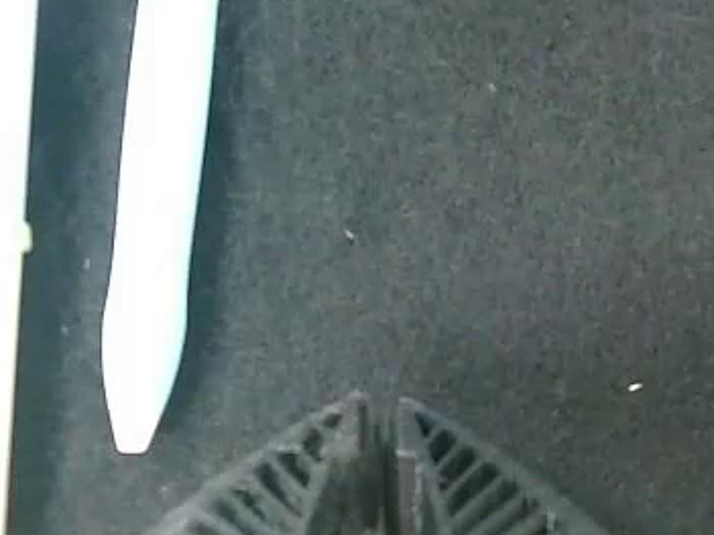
<question>i need the depth for the pale pen near (173,129)</question>
<answer>14 centimeters</answer>
<question>i need the depth for the spot at (121,5)</question>
<answer>15 centimeters</answer>
<question>i need the depth for the spot at (169,255)</question>
<answer>14 centimeters</answer>
<question>i need the depth for the spot at (511,403)</question>
<answer>14 centimeters</answer>
<question>i need the depth for the spot at (586,383)</question>
<answer>14 centimeters</answer>
